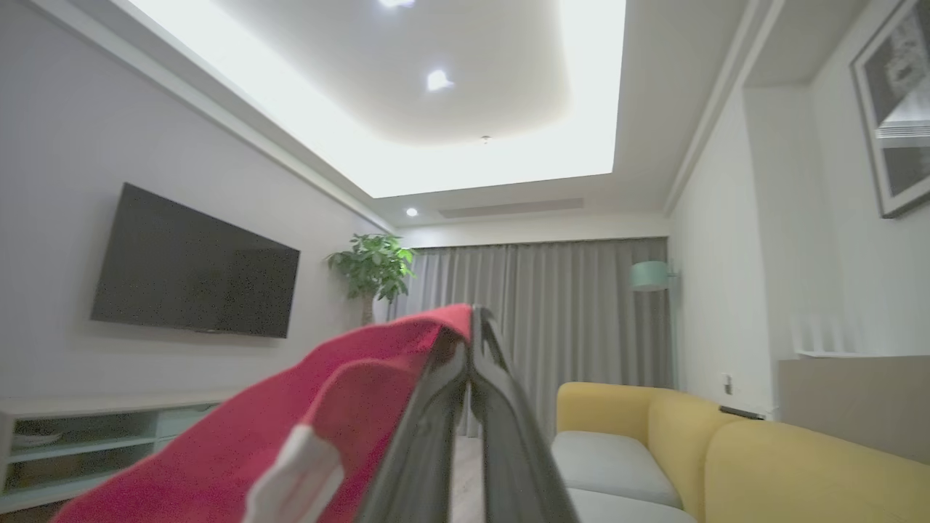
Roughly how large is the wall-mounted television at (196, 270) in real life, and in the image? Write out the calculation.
Actual size ≈ 115.2 cm
Endpoints: (106, 250), (293, 293)
Apparent size = √((293 − 106)² + (293 − 250)²) = 192 px
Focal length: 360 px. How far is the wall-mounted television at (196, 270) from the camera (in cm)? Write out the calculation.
Depth = focal length × actual size ÷ apparent size = 360 × 115.2 ÷ 192 = 216.0 cm
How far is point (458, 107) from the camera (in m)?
2.258
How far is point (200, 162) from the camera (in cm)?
218.6
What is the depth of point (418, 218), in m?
4.021
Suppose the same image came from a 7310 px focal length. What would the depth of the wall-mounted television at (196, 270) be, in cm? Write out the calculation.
Depth = focal length × actual size ÷ apparent size = 7310 × 115.2 ÷ 192 = 4386.0 cm
